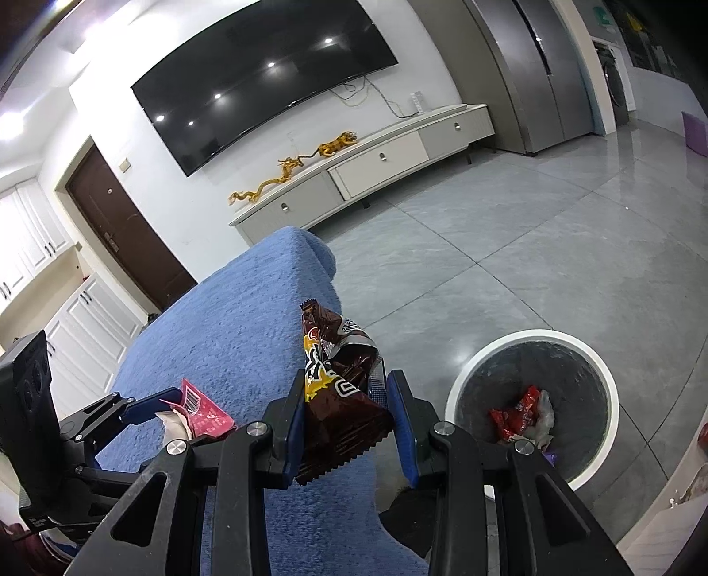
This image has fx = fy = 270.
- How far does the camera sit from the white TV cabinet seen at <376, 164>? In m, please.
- 1.426 m
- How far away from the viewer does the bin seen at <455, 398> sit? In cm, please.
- 33.3 cm
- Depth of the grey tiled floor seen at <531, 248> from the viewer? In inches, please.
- 31.1 in
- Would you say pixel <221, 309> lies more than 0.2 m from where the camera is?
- yes
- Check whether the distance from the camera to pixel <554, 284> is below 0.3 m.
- no
